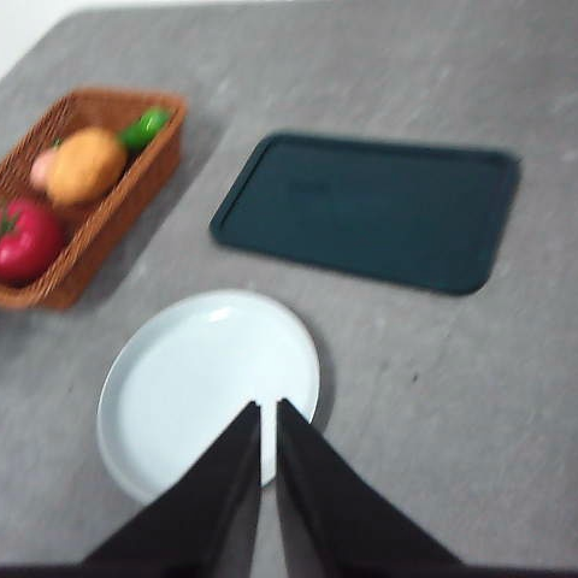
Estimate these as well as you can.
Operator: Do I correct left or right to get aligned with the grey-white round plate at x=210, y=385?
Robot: left
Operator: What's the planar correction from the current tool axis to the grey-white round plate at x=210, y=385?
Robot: 4.7 cm to the left / 16.7 cm down
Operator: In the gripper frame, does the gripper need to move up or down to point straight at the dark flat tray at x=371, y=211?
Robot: down
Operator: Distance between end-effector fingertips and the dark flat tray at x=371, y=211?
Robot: 40.8 cm
